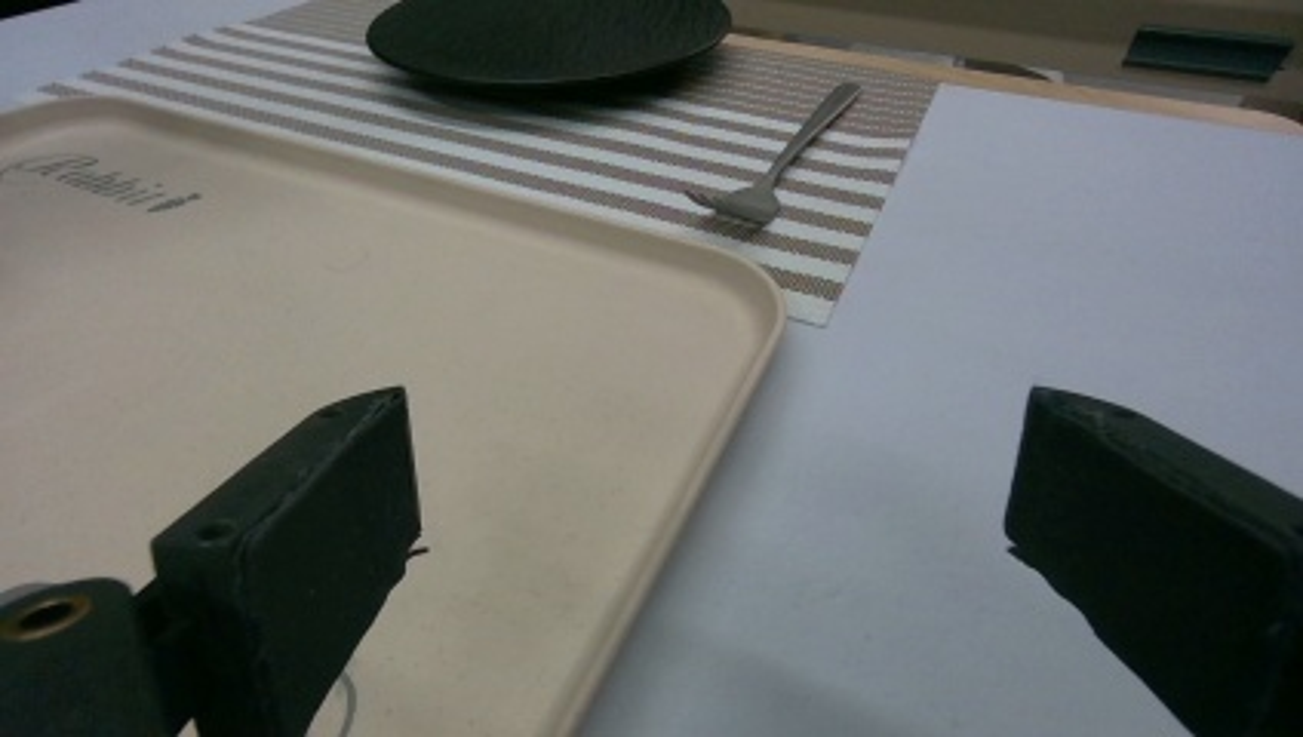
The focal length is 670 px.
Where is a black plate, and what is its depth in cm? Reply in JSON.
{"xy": [505, 44], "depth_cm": 39.1}
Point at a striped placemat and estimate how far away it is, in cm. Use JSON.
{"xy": [284, 72], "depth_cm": 38.8}
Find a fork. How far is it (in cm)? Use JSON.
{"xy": [748, 207], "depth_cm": 26.5}
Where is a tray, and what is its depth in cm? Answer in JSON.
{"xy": [250, 274], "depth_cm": 23.4}
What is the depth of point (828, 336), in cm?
21.4
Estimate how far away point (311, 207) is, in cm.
26.8
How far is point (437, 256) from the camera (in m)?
0.24
